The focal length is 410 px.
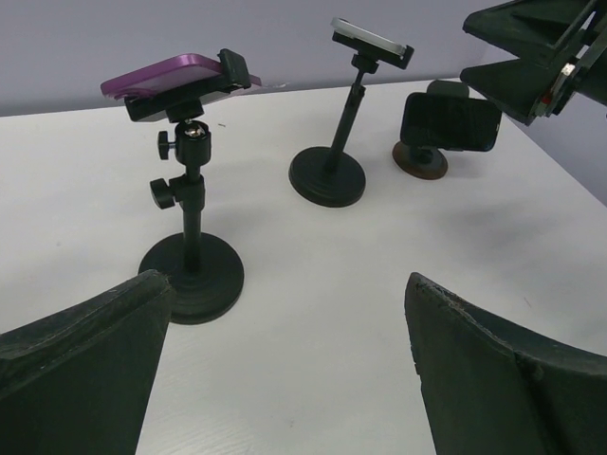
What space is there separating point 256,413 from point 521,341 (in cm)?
34.1

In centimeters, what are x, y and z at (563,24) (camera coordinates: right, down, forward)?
(20.1, -15.7, 31.8)

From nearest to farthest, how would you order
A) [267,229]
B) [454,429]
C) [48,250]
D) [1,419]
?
[1,419], [454,429], [48,250], [267,229]

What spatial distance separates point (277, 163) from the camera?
0.602 m

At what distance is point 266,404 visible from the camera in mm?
383

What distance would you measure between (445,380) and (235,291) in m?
0.354

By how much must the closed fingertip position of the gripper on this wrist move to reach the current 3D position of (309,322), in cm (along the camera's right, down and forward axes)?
(1.3, 8.6, 29.8)

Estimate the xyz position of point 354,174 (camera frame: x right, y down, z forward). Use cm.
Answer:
(7.3, -7.6, 59.8)

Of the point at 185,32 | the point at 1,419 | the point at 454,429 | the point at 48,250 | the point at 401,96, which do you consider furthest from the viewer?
the point at 401,96

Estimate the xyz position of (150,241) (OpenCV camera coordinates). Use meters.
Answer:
(-0.177, 0.016, 0.472)

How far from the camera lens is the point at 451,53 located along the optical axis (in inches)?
33.87

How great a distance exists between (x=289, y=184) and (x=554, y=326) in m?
0.387

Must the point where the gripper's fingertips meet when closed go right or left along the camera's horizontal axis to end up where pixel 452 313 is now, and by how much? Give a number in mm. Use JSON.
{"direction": "right", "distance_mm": 43}

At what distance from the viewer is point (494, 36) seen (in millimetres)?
333

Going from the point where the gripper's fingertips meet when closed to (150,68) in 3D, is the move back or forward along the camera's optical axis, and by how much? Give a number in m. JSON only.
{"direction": "forward", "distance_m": 0.096}

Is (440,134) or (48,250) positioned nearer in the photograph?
(48,250)

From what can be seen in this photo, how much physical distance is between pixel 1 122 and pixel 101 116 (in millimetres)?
125

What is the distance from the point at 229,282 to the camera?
44.4 cm

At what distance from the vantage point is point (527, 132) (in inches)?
32.97

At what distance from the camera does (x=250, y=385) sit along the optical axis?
392 millimetres

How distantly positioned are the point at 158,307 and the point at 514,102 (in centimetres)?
40.0

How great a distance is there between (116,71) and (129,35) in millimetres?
58

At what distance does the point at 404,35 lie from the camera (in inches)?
30.35

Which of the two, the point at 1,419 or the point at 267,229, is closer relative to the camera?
the point at 1,419

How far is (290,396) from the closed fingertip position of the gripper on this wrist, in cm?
28.3

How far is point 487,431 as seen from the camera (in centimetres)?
8.1
